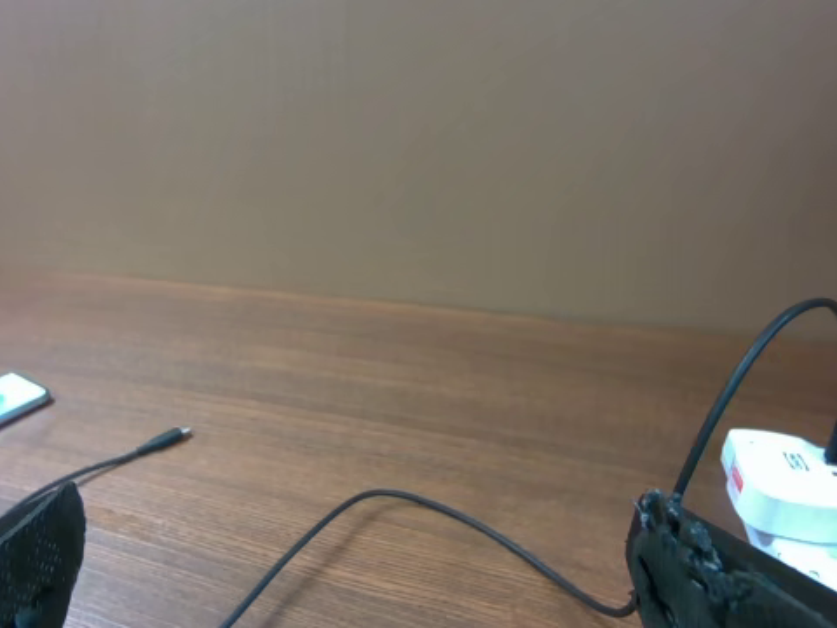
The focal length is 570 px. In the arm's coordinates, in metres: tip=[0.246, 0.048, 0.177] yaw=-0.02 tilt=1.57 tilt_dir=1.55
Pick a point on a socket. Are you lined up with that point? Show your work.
Socket: at (816, 503)
Where the gripper would land if lowered straight down: below the image
Gap right in the image ~ 0.228 m
Gap up in the image ~ 0.148 m
Image right, in the arm's axes = (cos(yaw), sin(yaw)) = (cos(-0.02), sin(-0.02)) = (1.000, -0.020)
Image up, in the arm's axes = (-sin(yaw), cos(yaw)) = (0.020, 1.000)
Move = gap right * image right + gap up * image up = 0.228 * (1.000, -0.020) + 0.148 * (0.020, 1.000) = (0.231, 0.143) m
New position = tip + move = (0.246, 0.048) + (0.231, 0.143) = (0.477, 0.191) m
Length of the move = sqrt(0.231**2 + 0.143**2) = 0.272 m
Lined up (within 0.02 m)? 0.272 >= 0.02, so no
